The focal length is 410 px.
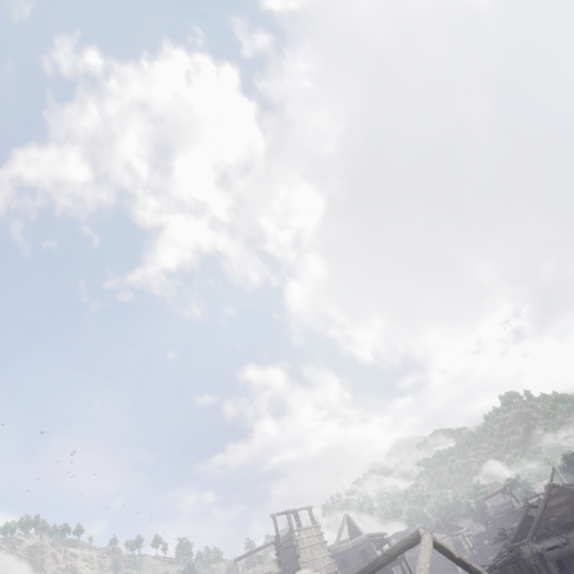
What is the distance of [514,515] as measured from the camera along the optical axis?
72.4 meters

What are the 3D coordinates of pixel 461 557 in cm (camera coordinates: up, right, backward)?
(-1112, 718, -1722)

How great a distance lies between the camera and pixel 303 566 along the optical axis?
1423 inches

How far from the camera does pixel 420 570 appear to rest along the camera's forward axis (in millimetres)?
15286

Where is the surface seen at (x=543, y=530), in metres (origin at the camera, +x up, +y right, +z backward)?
(-19.51, 20.58, -33.47)

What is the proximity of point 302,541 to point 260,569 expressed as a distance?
37.5 feet

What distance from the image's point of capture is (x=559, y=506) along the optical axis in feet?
112

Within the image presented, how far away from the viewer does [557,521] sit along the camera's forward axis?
33.6 meters

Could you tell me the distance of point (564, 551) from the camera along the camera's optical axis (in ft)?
100.0

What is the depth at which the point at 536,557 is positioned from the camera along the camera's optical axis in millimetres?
32215

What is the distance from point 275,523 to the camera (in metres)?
40.3

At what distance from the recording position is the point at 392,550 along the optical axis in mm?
17885

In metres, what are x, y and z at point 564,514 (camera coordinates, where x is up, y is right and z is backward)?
(-18.35, 22.43, -33.74)
